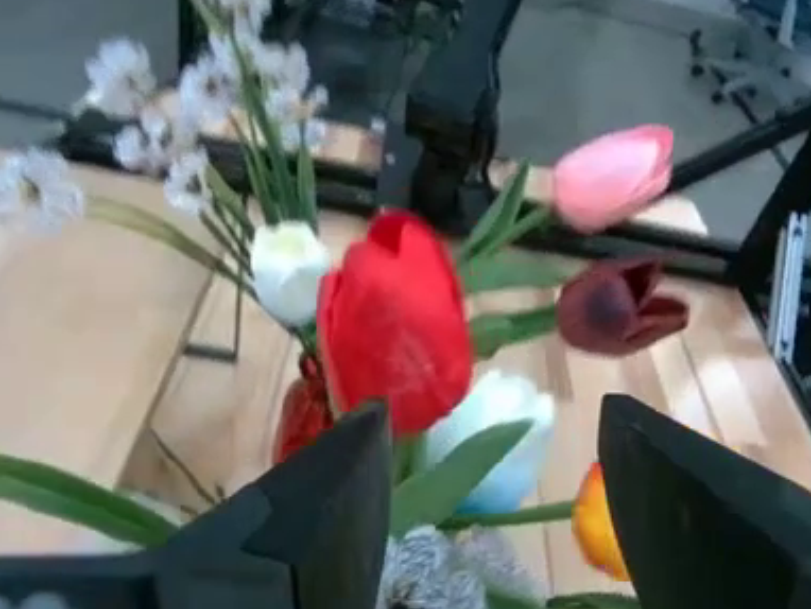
If this image were projected onto a thin translucent screen, which side of the green leaf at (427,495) would the white tulip at (291,257) seem to be on, left or right, to someone standing behind the screen? -> right
Would a camera move just long enough to touch the white tulip at (291,257) be too short to touch the green leaf? -> no
If someone said the white tulip at (291,257) is to the right of the green leaf in this photo, would they be wrong? -> yes
In OpenGL-style texture coordinates with v = 0 at the bottom of the image, which has the greater v, the green leaf or the red tulip at (395,344)? -> the red tulip
Does the green leaf fail to be nearer the camera than the white tulip at (291,257)? -> no
If you crop this photo a little at a time from the bottom edge, which of the white tulip at (291,257) or the green leaf gets cut off first? -> the green leaf
